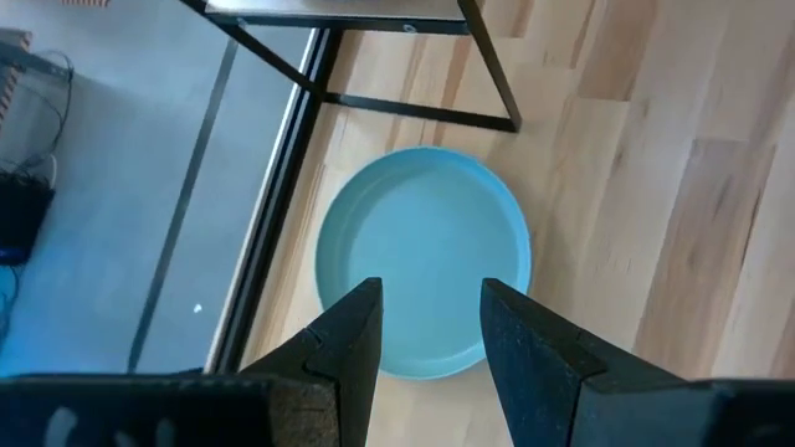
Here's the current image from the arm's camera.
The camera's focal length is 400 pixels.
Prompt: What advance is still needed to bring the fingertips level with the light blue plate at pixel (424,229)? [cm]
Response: 22.5 cm

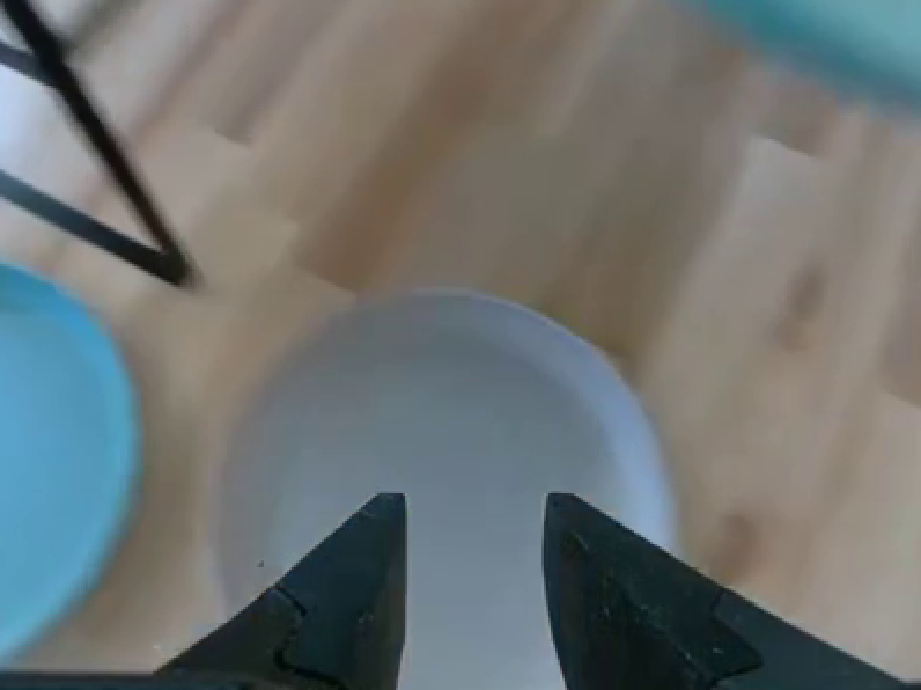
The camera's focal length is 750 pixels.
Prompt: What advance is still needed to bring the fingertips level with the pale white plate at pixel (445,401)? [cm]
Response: 21.9 cm

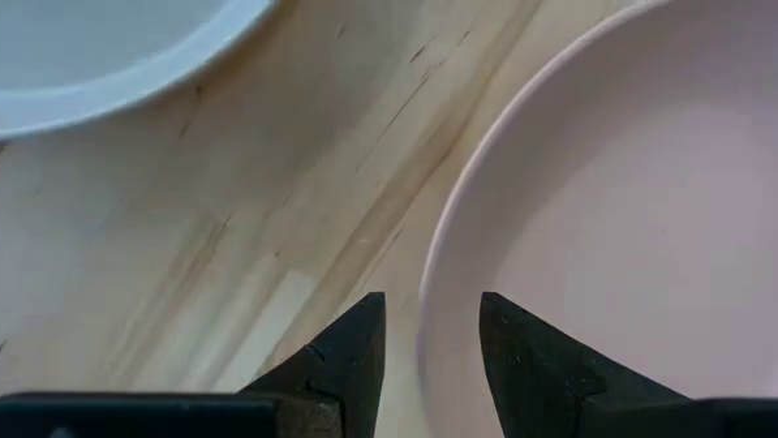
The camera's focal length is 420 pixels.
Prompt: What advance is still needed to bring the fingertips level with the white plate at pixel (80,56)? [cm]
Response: 2.0 cm

